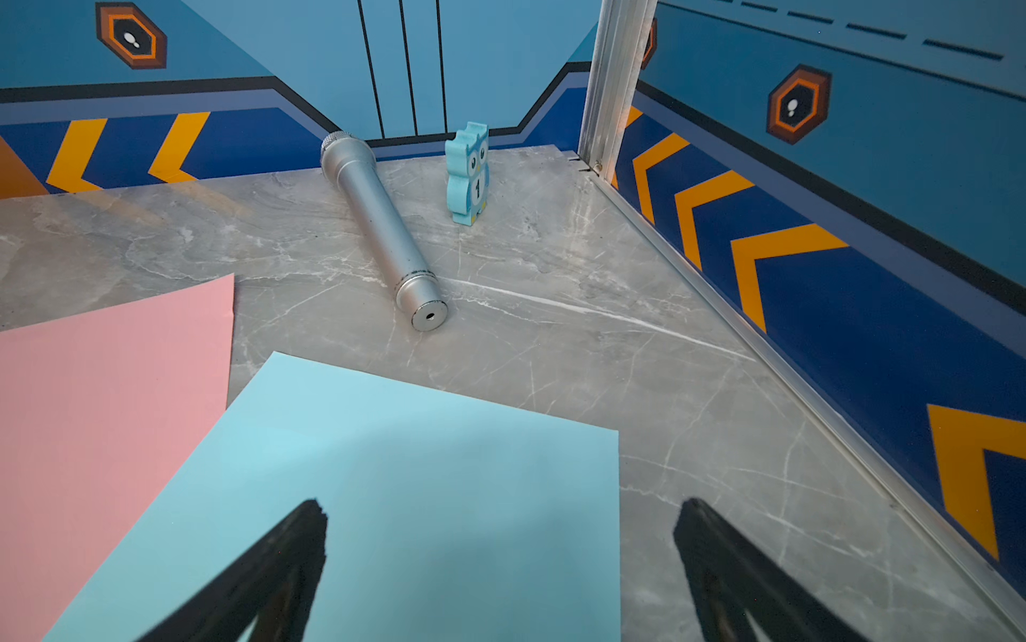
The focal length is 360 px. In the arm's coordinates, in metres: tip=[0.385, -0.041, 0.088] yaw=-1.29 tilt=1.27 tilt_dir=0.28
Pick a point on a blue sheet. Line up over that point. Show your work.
Blue sheet: at (388, 482)
Going straight down, the gripper lands at: (498, 589)
Gap right in the image ≈ -0.054 m
Gap up in the image ≈ 0.039 m
Image right, in the arm's axes = (cos(yaw), sin(yaw)) = (cos(-1.29), sin(-1.29)) = (0.277, -0.961)
Image up, in the arm's axes = (-sin(yaw), cos(yaw)) = (0.961, 0.277)
Move = gap right × image right + gap up × image up = -0.054 × (0.277, -0.961) + 0.039 × (0.961, 0.277) = (0.023, 0.063) m
New position = tip + move = (0.385, -0.041) + (0.023, 0.063) = (0.408, 0.022) m
Length of the move = √(0.023² + 0.063²) = 0.067 m
Already lined up (within 0.02 m)? 0.067 ≥ 0.02, so no
